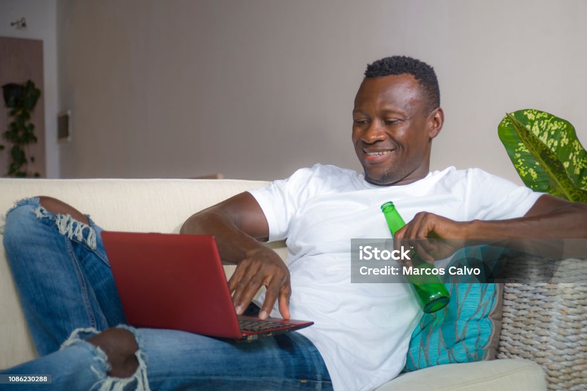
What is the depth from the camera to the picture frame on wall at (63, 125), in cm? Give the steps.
Edges: (64, 111), (64, 141)
Actual span across the line of sight ~ 29.8 cm
Span in pixels = 141 - 111 = 30 px
Focal length ~ 600 px
Depth = focal length * actual span / span in pixels = 600 * 29.8 / 30 = 596.0 cm
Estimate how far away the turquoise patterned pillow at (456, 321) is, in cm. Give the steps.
Edges: (502, 251), (404, 371)
Actual span across the line of sight ~ 31.5 cm
Span in pixels = sqrt((502 - 404)**2 + (371 - 251)**2) = 155 px
Depth = focal length * actual span / span in pixels = 600 * 31.5 / 155 = 121.9 cm
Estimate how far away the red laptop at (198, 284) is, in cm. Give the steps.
Edges: (119, 297), (313, 323)
Actual span across the line of sight ~ 29.1 cm
Span in pixels = sqrt((313 - 119)**2 + (323 - 297)**2) = 196 px
Depth = focal length * actual span / span in pixels = 600 * 29.1 / 196 = 89.1 cm
